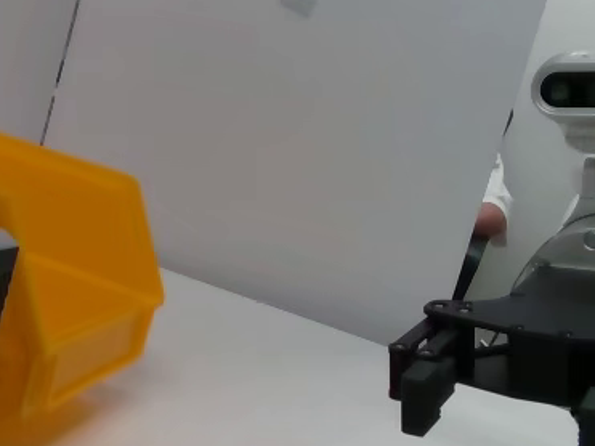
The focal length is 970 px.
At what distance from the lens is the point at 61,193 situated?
1.774 feet

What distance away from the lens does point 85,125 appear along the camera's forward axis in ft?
2.93

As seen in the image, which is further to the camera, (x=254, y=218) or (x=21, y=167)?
(x=254, y=218)

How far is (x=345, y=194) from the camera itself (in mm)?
865

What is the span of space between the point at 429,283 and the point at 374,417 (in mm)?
236

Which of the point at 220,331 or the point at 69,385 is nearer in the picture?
the point at 69,385

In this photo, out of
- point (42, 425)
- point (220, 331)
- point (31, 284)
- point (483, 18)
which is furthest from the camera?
point (483, 18)

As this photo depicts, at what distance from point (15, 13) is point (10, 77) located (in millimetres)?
57

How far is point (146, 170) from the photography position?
88.8cm

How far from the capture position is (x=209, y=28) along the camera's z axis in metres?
0.87

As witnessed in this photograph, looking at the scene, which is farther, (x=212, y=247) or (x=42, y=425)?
(x=212, y=247)

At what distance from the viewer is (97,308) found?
1.741ft

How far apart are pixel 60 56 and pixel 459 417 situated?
47.9 centimetres

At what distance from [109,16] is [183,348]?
14.16 inches

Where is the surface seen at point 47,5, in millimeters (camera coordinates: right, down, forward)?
(-220, -191, 844)

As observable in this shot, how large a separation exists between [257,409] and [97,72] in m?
0.41

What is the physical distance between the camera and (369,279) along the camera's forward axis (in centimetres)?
86.8

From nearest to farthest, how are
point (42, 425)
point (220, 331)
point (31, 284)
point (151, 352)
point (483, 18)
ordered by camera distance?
point (31, 284)
point (42, 425)
point (151, 352)
point (220, 331)
point (483, 18)

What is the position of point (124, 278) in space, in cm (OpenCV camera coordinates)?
(-9.6, 3.1, 53.8)

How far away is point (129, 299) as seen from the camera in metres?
0.53

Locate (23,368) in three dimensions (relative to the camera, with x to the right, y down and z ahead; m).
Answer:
(-0.116, 0.062, 0.414)

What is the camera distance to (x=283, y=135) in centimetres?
86.9

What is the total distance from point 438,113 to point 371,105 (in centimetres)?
5.8
